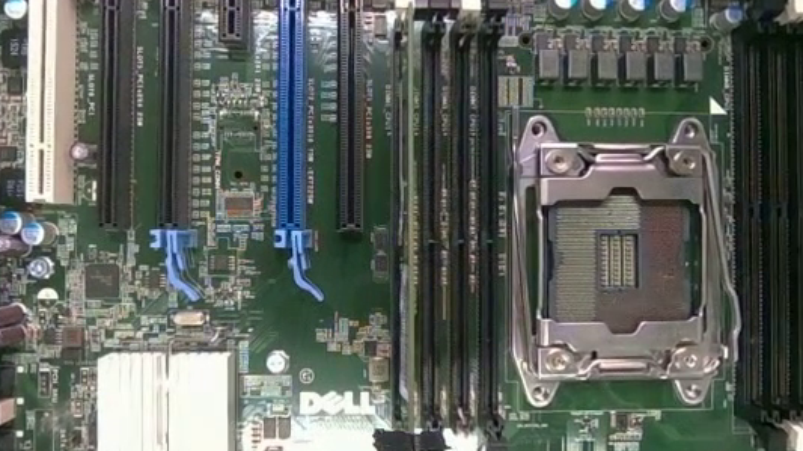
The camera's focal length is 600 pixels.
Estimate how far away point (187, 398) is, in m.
0.20
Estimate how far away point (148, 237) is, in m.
0.21
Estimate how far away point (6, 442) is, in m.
0.20
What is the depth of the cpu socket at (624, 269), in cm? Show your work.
True span ~ 8.3 cm
Edge pixels: (623, 146), (625, 379)
Span in pixels = sqrt((625 - 623)**2 + (379 - 146)**2) = 233 px
Depth = focal length * true span / span in pixels = 600 * 8.3 / 233 = 21.4 cm
